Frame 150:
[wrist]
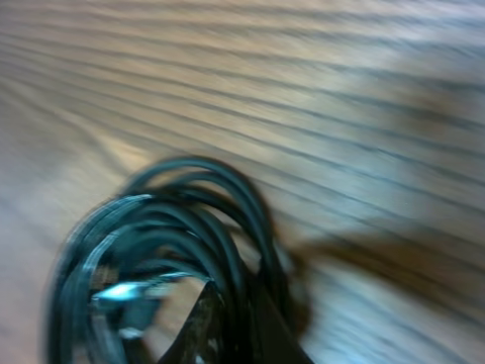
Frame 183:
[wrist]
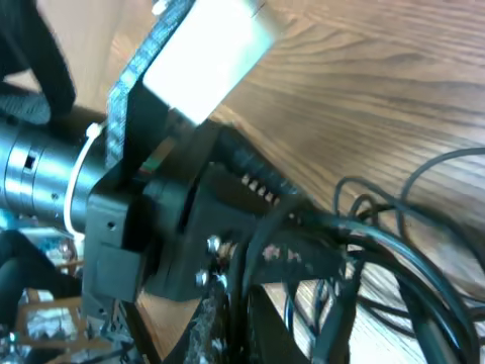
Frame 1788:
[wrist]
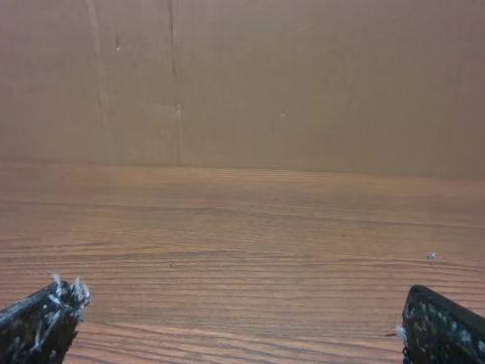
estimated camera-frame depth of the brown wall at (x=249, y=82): 57.5 cm
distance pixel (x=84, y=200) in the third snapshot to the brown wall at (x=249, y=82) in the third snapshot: 33.8 cm
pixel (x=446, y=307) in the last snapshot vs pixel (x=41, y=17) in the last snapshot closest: pixel (x=446, y=307) in the last snapshot
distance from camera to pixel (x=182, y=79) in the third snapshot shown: 58.4 cm
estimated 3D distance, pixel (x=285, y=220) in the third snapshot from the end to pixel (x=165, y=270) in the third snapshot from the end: 5.5 cm
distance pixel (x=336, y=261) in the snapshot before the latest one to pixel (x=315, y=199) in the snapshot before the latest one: 16.1 cm
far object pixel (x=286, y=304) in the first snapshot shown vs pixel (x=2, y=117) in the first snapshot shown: pixel (x=2, y=117) in the first snapshot shown
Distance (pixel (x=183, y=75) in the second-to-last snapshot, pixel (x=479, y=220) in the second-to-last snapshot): 21.8 cm
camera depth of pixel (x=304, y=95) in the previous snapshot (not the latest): 32.7 cm
